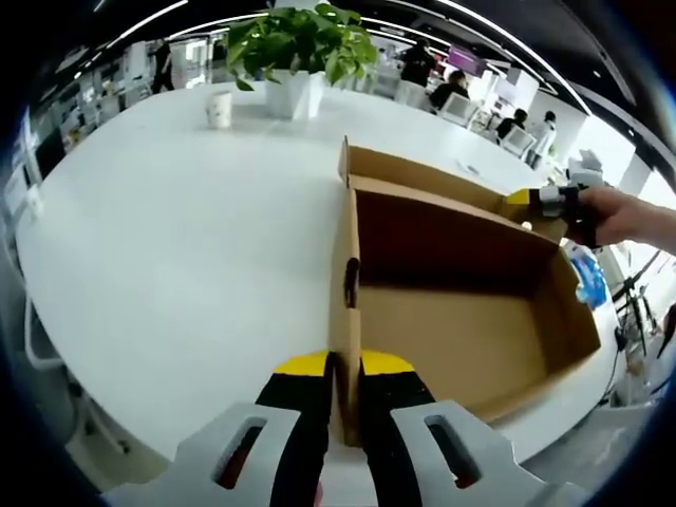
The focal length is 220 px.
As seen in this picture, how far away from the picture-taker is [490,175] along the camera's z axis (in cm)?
50.4

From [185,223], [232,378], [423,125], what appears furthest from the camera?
[423,125]

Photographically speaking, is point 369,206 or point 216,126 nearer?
point 369,206

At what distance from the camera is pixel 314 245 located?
0.230 metres

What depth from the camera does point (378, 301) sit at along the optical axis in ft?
0.607

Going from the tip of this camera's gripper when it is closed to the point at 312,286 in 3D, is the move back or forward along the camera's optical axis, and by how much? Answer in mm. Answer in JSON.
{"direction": "forward", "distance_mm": 75}

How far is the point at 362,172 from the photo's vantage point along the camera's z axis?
28.1 centimetres

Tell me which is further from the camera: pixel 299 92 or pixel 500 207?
pixel 299 92

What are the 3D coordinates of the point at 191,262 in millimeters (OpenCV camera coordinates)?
(-154, 11, 186)

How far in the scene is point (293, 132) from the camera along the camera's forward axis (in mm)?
404

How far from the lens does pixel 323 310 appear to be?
7.34 inches

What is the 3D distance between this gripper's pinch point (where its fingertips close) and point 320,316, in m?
0.061

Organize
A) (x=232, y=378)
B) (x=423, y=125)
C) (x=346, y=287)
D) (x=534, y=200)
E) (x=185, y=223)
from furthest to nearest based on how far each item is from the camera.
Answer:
(x=423, y=125), (x=534, y=200), (x=185, y=223), (x=232, y=378), (x=346, y=287)

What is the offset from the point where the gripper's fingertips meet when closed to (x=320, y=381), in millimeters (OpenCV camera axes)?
(-8, 3, -44)

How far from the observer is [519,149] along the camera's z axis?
2.117 m

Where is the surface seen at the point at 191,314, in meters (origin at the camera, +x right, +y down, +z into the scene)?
(-0.134, 0.054, 0.156)

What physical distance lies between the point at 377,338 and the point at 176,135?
56.7 cm

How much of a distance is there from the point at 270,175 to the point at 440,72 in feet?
10.175

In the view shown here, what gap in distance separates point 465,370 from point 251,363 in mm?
177

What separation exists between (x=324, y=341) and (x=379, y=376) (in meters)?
0.095

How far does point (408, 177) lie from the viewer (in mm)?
293

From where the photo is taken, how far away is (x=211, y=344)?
5.72 inches

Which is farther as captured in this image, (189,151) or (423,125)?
(423,125)

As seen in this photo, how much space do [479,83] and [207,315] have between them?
4780mm

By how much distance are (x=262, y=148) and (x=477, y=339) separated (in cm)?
41.7

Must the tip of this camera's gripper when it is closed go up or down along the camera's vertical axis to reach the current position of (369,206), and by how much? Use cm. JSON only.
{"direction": "up", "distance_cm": 8.2}

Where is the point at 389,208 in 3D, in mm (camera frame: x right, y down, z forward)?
(30, -30, 153)
